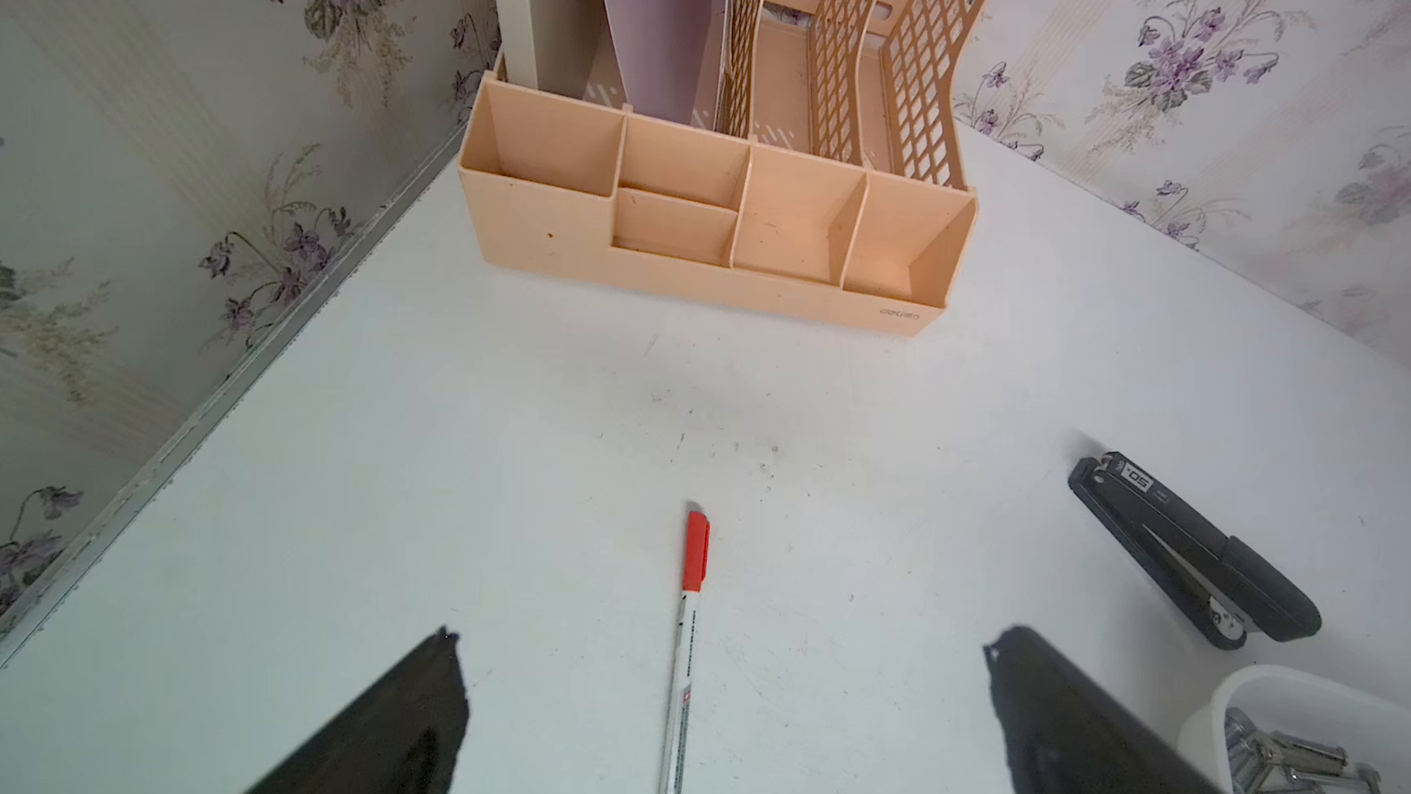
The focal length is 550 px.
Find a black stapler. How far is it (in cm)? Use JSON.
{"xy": [1222, 584], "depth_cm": 37.3}
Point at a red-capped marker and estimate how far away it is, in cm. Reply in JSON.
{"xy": [697, 550], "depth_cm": 32.7}
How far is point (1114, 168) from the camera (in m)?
0.569
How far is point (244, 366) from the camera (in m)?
0.350
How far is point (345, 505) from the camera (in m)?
0.303
